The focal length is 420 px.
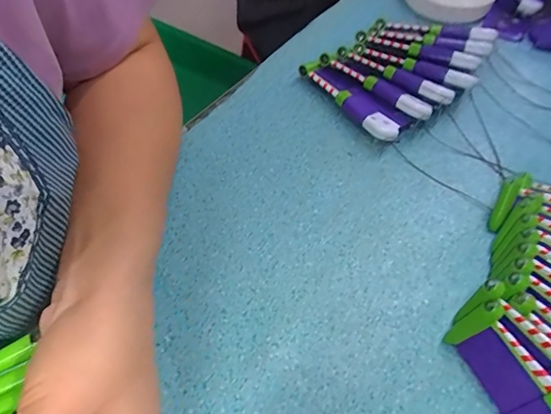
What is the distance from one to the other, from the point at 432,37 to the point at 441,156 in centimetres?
13.6

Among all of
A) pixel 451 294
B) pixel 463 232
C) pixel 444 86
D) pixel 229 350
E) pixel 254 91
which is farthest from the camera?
pixel 254 91

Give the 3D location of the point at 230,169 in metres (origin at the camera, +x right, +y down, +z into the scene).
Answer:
(-0.038, -0.031, 0.354)

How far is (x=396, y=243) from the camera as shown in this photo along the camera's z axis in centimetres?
31.9

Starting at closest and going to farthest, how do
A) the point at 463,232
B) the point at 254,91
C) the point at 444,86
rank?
the point at 463,232 < the point at 444,86 < the point at 254,91

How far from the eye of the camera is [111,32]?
271 millimetres

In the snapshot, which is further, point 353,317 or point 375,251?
point 375,251

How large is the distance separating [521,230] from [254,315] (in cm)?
19.3

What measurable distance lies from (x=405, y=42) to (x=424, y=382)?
321 mm

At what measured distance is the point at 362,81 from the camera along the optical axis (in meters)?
0.392

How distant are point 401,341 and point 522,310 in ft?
0.245

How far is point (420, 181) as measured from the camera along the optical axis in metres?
0.356

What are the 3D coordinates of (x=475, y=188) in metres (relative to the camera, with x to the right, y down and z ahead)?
(0.168, -0.015, 0.352)

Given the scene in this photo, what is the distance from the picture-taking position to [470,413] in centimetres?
25.4

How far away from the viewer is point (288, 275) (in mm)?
301

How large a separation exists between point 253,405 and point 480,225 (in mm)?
220

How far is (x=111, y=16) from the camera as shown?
263mm

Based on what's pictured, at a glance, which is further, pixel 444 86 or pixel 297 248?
pixel 444 86

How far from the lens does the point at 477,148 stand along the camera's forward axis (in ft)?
1.251

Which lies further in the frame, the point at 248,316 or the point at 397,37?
the point at 397,37

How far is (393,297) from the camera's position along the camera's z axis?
0.965 feet

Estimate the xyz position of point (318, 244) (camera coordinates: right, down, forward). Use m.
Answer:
(0.033, 0.028, 0.316)

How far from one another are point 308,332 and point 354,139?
7.28 inches
